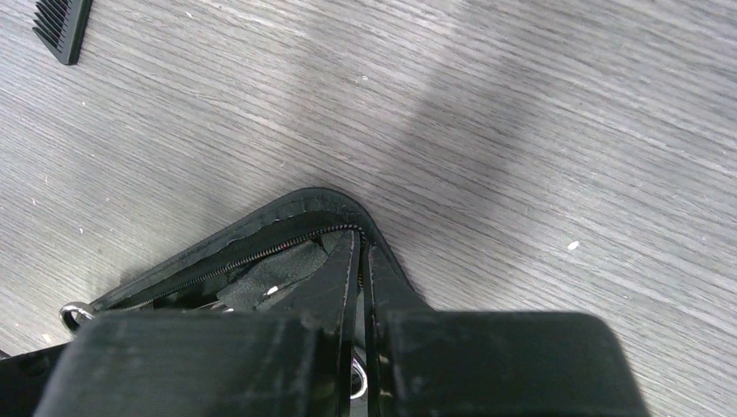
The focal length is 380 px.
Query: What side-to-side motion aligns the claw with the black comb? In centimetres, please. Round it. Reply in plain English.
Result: That's 13 cm to the left.
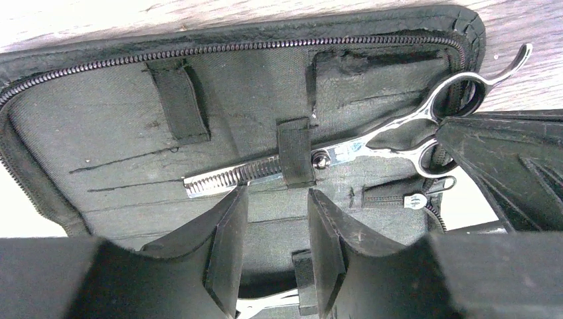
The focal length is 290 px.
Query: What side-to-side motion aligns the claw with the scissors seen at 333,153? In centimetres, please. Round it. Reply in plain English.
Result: That's 3 cm to the right.
